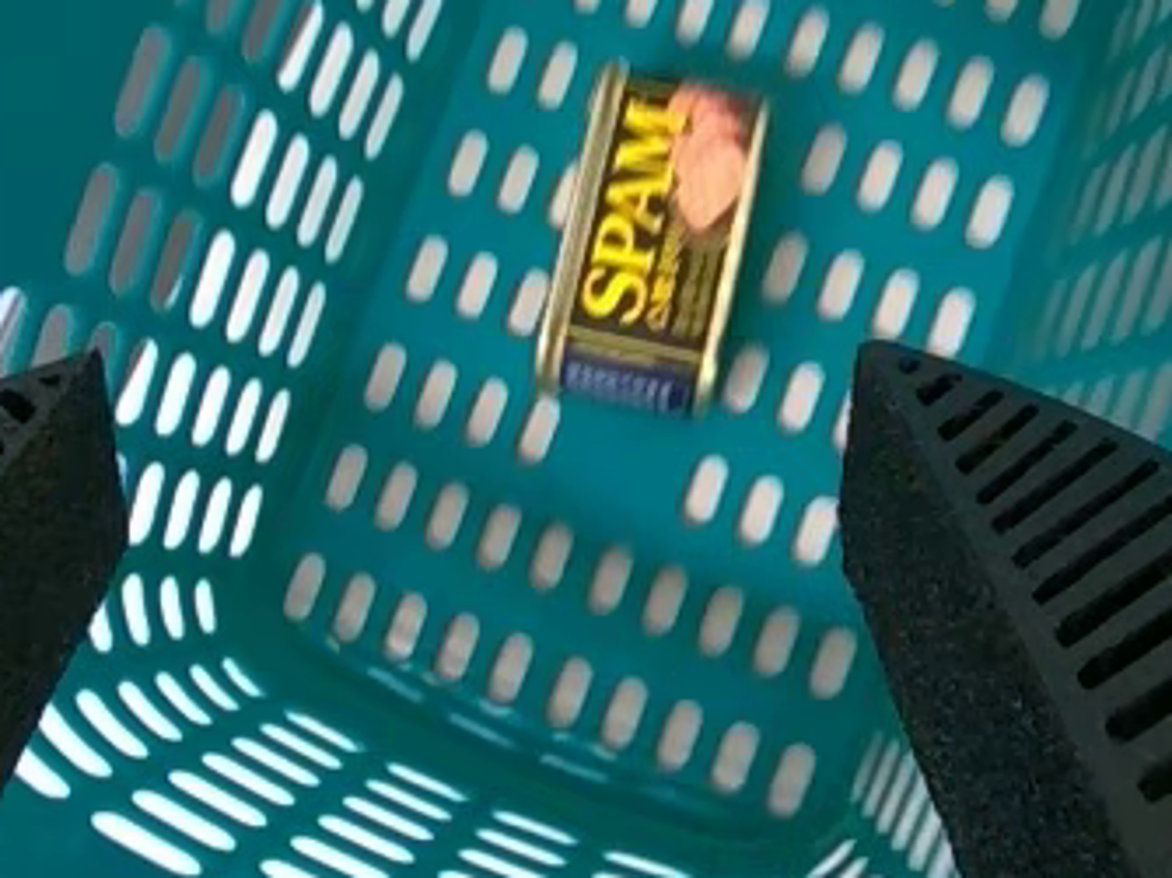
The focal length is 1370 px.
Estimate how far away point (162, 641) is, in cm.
38.2
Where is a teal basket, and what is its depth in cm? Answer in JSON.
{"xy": [467, 774], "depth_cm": 40.4}
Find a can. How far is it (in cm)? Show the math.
Pixel: (676, 145)
Opposite edges: (618, 404), (688, 79)
Size in the image = sqrt((688 - 618)^2 + (404 - 79)^2) = 332 px
Real size: about 9.5 cm
Depth = focal length * real size / size in the image = 1370 * 9.5 / 332 = 39.2 cm
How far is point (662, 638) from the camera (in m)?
0.423
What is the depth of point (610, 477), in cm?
43.2
